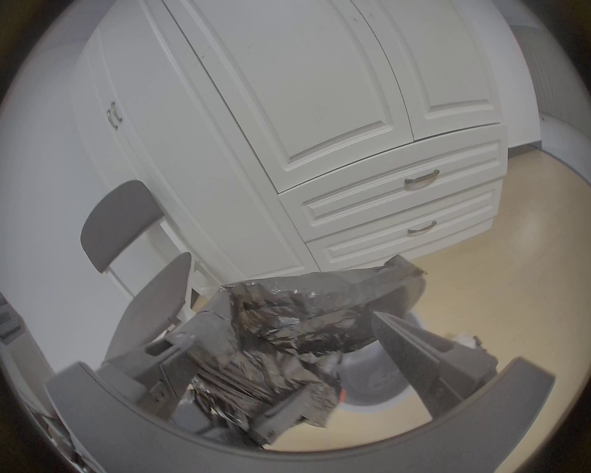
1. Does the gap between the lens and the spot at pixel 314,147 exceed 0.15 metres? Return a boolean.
true
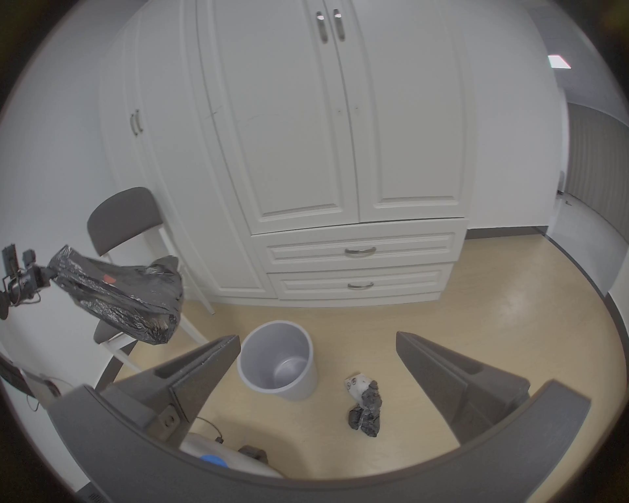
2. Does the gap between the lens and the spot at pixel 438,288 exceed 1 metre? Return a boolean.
false
